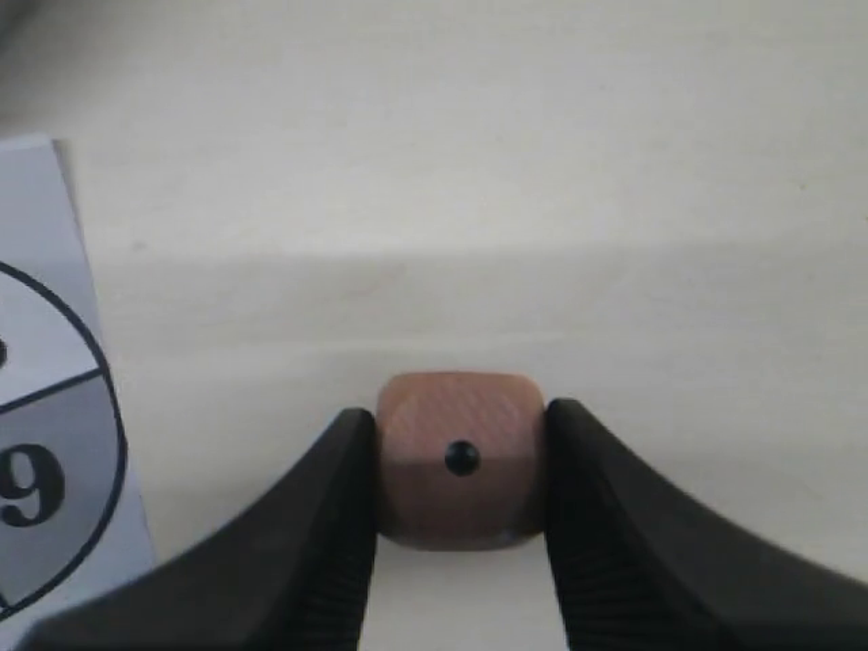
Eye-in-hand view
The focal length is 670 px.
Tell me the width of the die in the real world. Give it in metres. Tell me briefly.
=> The die: about 0.027 m.
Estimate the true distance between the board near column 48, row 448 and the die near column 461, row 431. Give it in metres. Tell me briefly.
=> About 0.133 m, straight-line.
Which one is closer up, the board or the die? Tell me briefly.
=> Closer: the die
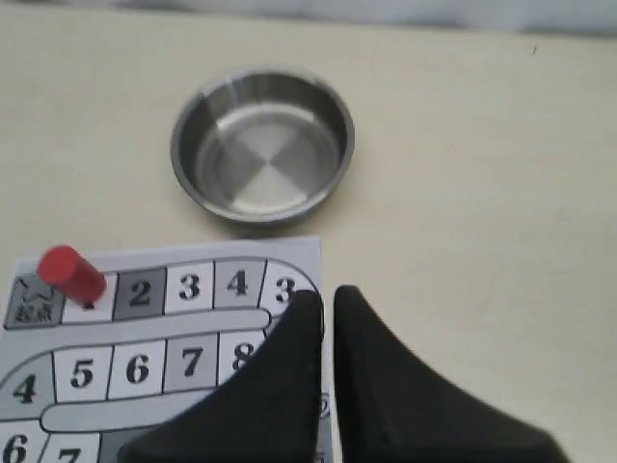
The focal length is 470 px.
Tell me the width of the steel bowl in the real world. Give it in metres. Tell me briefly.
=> The steel bowl: about 0.176 m.
